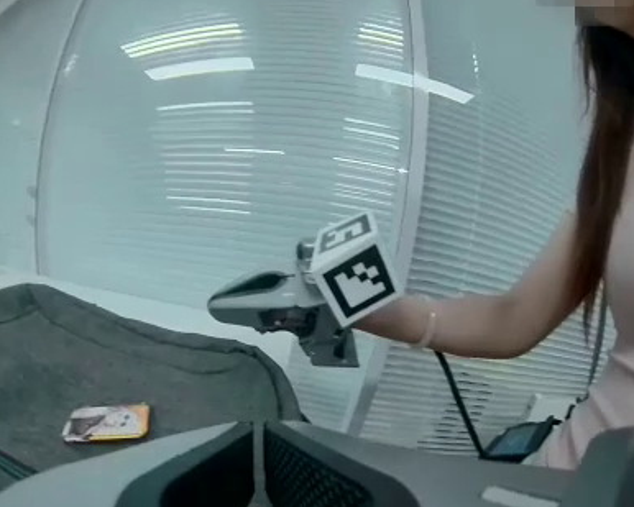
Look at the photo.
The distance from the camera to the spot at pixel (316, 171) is 55.6 cm.
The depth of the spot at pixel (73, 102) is 51.2 cm.
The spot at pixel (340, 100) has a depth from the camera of 55.1 cm.
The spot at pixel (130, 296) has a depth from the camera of 50.7 cm.
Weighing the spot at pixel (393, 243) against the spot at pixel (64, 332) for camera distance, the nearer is the spot at pixel (64, 332).
